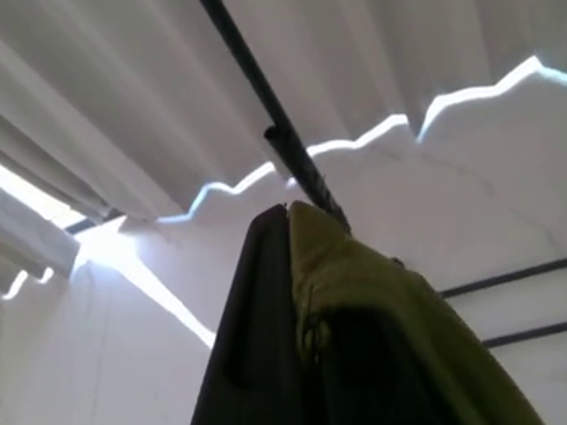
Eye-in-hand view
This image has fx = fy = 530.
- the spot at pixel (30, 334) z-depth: 1.79 m.
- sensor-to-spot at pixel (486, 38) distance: 1.42 m.
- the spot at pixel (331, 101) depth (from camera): 1.55 m.
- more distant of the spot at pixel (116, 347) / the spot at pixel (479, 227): The spot at pixel (116, 347).
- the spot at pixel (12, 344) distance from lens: 1.80 m.
